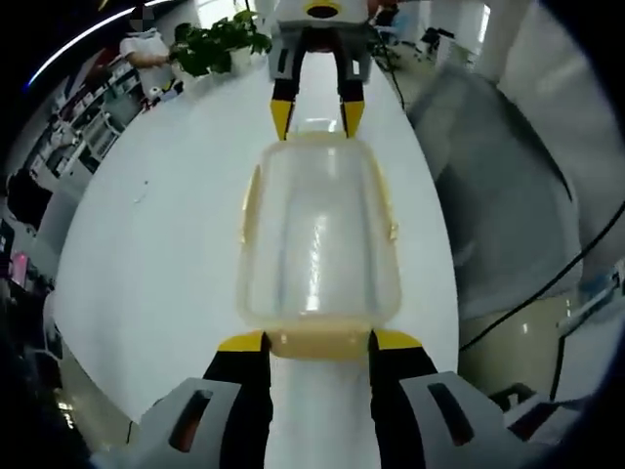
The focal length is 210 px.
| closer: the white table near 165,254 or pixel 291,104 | pixel 291,104 |
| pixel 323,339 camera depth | 4.5 in |
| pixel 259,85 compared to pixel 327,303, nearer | pixel 327,303 |
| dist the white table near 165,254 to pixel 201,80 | 34.5 in |
